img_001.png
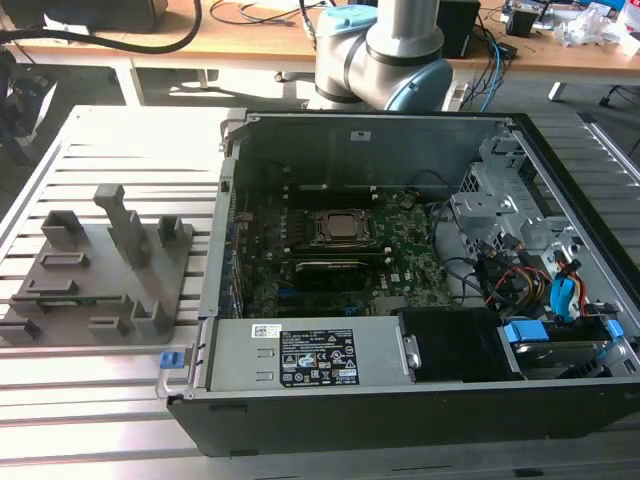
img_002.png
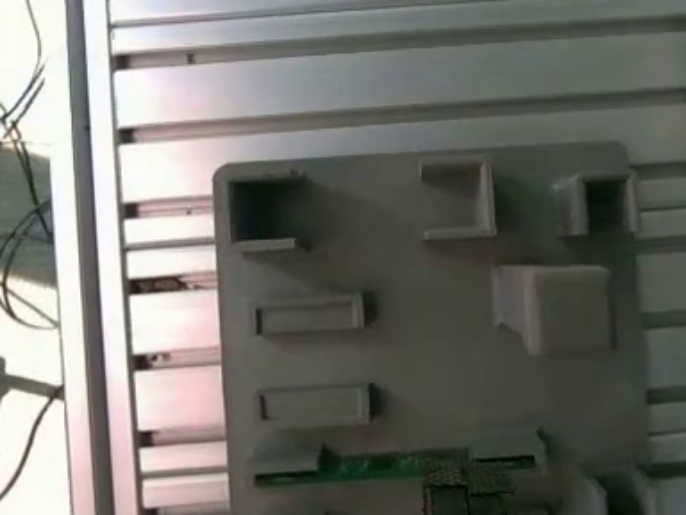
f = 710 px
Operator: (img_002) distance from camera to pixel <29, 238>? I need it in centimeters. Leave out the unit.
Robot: 125.3
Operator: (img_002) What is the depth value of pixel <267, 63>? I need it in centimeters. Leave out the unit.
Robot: 37.7
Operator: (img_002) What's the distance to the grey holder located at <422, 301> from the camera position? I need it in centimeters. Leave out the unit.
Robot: 36.5
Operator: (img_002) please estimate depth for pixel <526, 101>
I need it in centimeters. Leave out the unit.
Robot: 36.6
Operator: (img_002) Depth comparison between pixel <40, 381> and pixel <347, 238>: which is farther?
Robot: pixel <40, 381>
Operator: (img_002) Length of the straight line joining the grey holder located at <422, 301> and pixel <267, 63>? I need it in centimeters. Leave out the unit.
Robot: 15.0
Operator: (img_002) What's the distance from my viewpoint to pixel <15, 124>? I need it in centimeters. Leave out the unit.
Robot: 125.3
